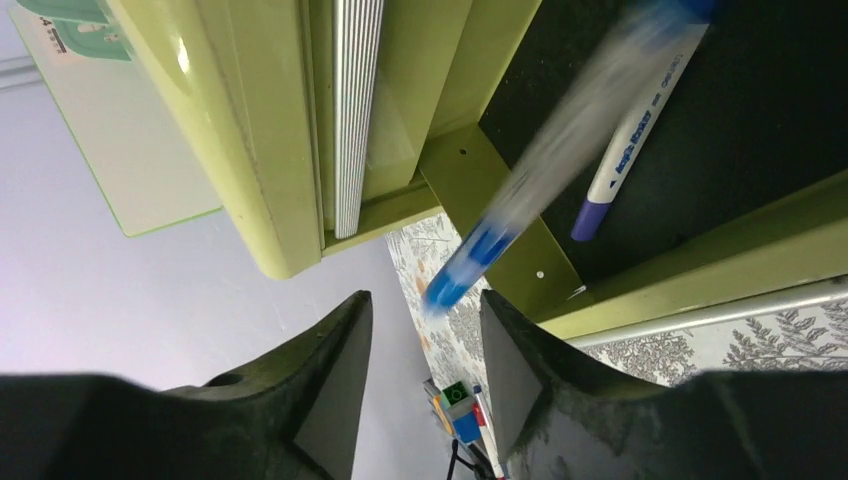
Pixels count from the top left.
To reach the blurred blue-capped marker at (x=541, y=191), the hand has to go right.
The forward distance from the fingertips along the gripper's axis to the blurred blue-capped marker at (x=541, y=191) is 22mm.
